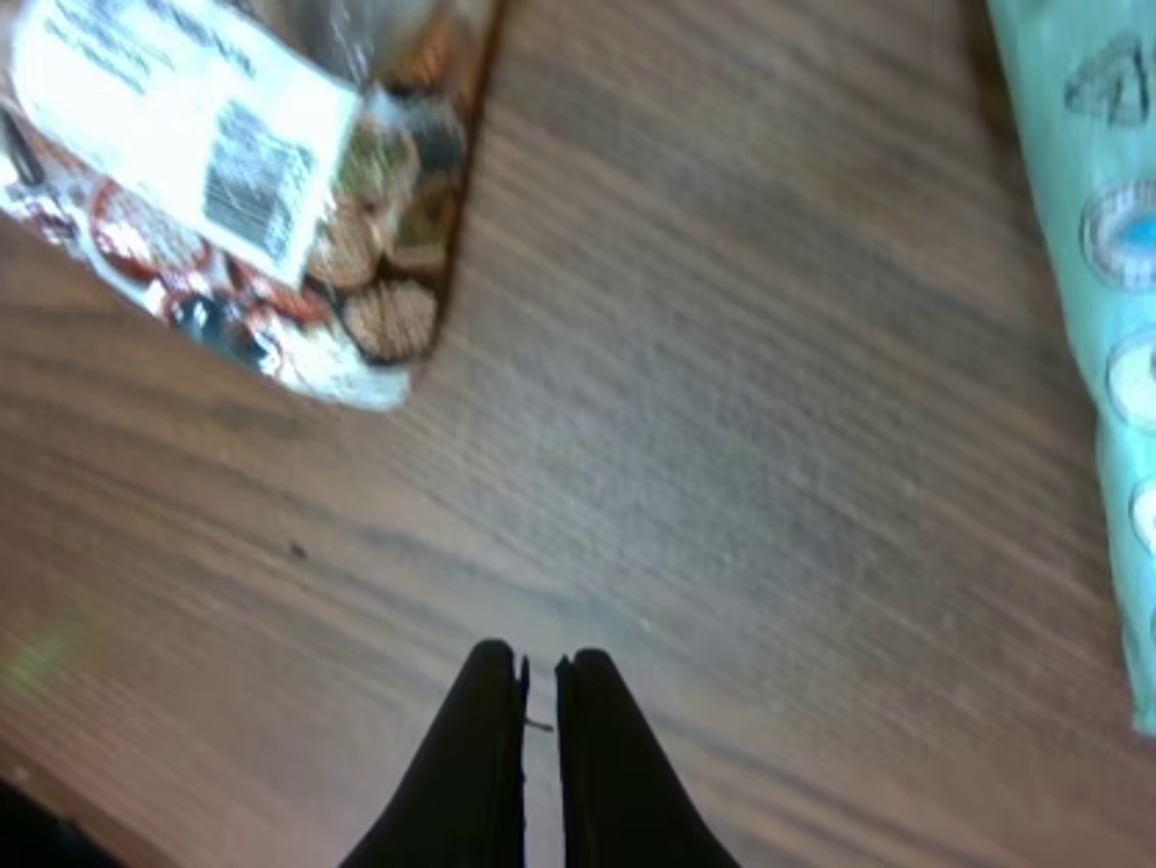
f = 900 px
Considering only horizontal position, should the barcode be moved right or left to be centred in the frame?
[a] right
[b] left
=> a
In the robot's view, is the barcode wider than 36mm?
[a] Yes
[b] No
=> b
